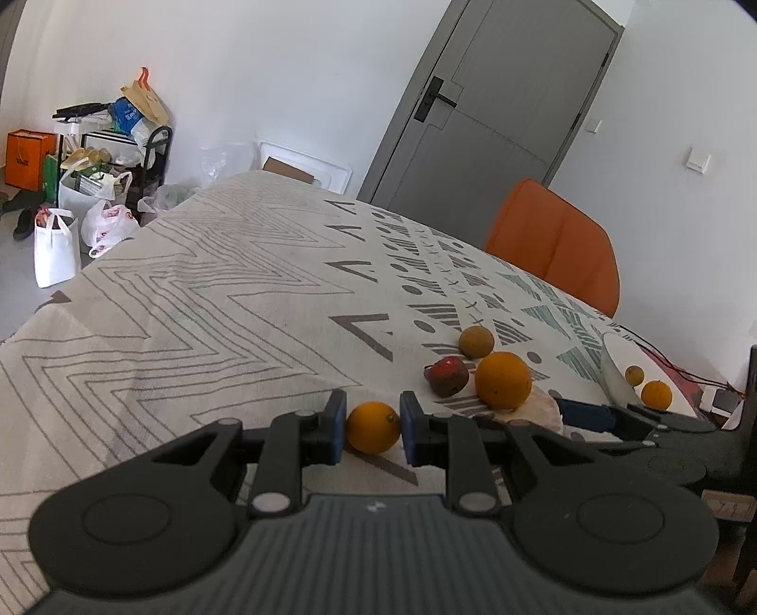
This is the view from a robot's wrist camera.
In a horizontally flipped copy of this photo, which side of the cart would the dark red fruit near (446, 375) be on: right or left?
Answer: left
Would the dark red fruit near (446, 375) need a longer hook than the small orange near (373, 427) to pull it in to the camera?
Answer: yes
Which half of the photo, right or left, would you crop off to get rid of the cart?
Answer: left
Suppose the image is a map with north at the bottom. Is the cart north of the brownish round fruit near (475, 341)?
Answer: no
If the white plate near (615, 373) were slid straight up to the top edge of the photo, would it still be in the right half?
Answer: yes
